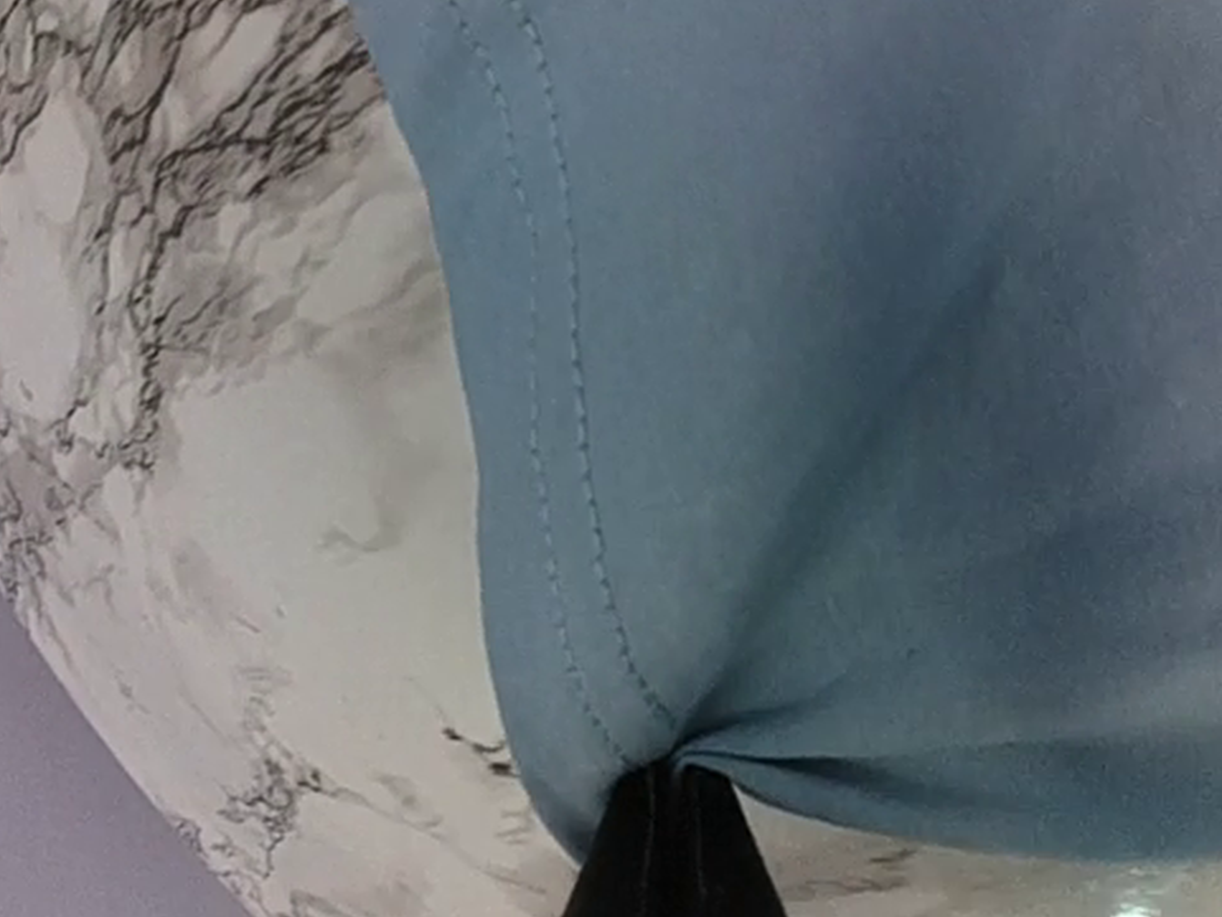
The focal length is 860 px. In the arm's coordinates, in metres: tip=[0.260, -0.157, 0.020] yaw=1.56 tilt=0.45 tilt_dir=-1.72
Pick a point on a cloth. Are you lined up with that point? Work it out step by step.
Cloth: pixel (938, 133)
Where the gripper would land: (707, 761)
Offset right in the picture ≈ 0.019 m
Offset up in the picture ≈ 0.076 m
Picture right, in the arm's axes = (cos(yaw), sin(yaw)) = (cos(1.56), sin(1.56)) = (0.011, 1.000)
Picture up, in the arm's axes = (-sin(yaw), cos(yaw)) = (-1.000, 0.011)
Move = offset right × picture right + offset up × picture up = 0.019 × (0.011, 1.000) + 0.076 × (-1.000, 0.011) = (-0.076, 0.020) m
Target = tip + move = (0.260, -0.157) + (-0.076, 0.020) = (0.184, -0.137) m
Distance to move = √((-0.076)² + 0.020²) = 0.079 m
Lined up (within 0.02 m)? 0.079 ≥ 0.02, so no
